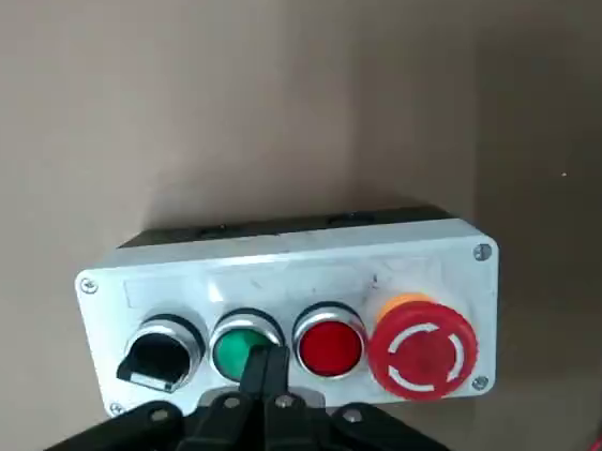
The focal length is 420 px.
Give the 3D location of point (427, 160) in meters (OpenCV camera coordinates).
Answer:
(0.066, -0.034, 0.219)

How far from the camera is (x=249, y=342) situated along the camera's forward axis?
156 millimetres

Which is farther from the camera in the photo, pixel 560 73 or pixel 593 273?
pixel 593 273

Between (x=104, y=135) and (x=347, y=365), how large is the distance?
168mm

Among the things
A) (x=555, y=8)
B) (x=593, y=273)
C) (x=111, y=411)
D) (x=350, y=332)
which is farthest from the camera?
(x=593, y=273)

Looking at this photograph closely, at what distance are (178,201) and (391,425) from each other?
0.165 metres

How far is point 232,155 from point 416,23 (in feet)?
0.367

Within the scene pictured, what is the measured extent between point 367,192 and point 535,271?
104 mm

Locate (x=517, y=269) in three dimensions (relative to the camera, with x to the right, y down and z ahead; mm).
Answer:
(120, 25, 231)

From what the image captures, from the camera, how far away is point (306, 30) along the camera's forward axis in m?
0.205

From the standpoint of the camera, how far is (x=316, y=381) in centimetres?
16.4

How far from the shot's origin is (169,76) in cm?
21.0

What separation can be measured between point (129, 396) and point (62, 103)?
15.1 centimetres

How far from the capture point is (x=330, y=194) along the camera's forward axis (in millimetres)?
222

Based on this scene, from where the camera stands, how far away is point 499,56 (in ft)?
0.681

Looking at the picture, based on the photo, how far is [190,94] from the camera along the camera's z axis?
0.212m

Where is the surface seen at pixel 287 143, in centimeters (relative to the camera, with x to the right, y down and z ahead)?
(-0.7, -4.3, 21.7)

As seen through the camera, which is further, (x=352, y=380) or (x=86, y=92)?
(x=86, y=92)

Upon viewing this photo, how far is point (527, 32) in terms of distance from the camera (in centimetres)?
20.5

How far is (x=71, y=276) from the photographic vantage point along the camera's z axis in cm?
23.3

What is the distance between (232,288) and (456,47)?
0.159 metres

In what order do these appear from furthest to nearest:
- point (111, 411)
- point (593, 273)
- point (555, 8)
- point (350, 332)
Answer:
point (593, 273), point (555, 8), point (111, 411), point (350, 332)

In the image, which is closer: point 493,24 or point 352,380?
point 352,380
